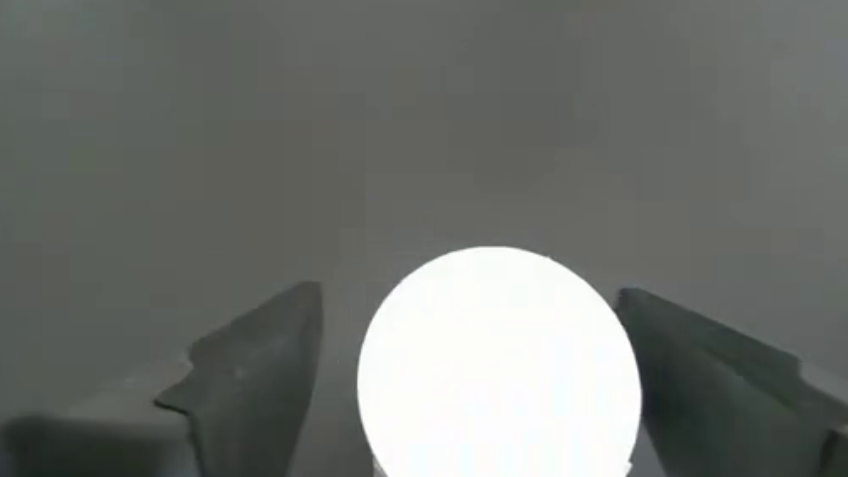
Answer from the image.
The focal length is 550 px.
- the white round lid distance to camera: 9 cm.
